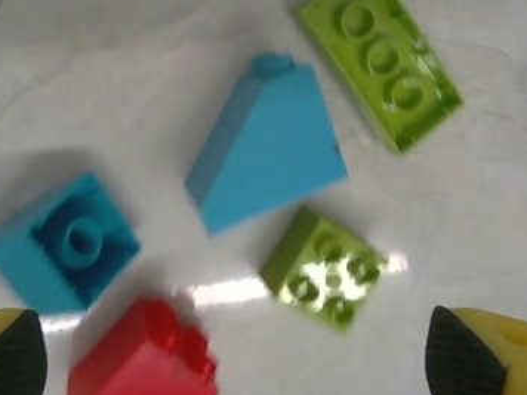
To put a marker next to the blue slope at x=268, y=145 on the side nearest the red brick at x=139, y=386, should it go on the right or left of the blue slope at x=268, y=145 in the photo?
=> Left.
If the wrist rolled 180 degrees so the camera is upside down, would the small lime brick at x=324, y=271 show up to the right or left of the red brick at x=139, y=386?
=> Left.
